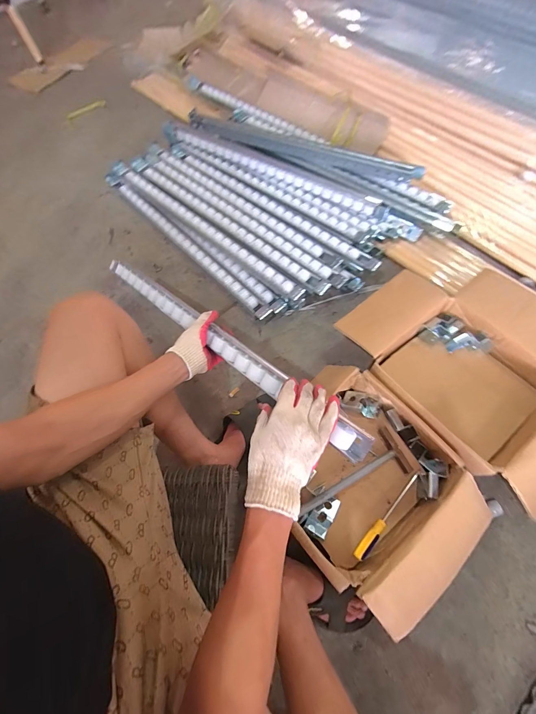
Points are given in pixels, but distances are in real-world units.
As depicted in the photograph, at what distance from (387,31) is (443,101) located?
22.47 inches

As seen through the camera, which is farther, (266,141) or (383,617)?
(266,141)

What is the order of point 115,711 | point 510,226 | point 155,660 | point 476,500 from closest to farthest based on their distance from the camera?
point 115,711
point 155,660
point 476,500
point 510,226

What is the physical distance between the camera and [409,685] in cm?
54.8

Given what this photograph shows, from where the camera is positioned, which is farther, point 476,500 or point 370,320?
point 370,320

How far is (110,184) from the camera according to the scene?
1.185 metres

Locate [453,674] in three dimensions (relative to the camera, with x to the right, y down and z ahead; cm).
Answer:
(34.0, 58.3, 55.0)

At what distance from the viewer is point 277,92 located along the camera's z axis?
1.260 metres

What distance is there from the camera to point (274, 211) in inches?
38.24

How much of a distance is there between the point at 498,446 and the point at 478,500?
158 mm

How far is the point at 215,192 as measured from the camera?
1022mm

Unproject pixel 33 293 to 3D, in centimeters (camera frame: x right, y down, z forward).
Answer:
(-82.6, -22.2, 105.5)

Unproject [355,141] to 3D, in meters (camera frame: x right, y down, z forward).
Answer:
(0.337, -0.829, 1.153)

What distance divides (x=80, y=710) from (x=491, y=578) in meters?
0.724

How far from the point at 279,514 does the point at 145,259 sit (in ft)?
3.119

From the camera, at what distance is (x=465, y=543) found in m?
0.566

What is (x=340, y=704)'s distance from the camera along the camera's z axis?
14.98 inches

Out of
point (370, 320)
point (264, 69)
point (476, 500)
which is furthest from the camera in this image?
point (264, 69)

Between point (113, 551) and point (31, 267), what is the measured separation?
1.135 meters

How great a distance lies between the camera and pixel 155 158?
113.7 centimetres

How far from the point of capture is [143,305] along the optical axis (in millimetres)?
933

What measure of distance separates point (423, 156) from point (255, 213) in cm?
65.1

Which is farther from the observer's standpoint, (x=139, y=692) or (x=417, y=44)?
(x=417, y=44)
